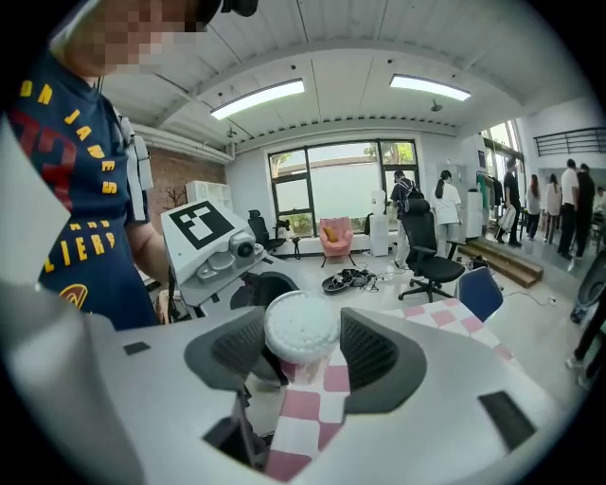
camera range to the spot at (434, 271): 109.2 cm
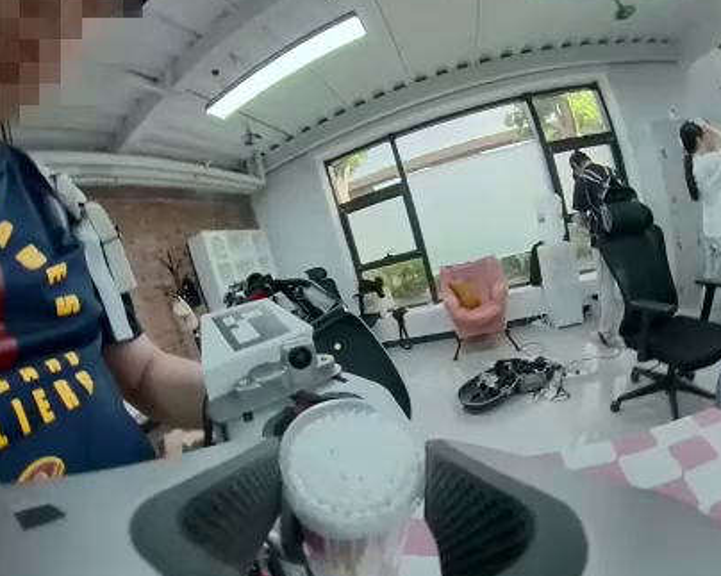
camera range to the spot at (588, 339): 194.3 cm
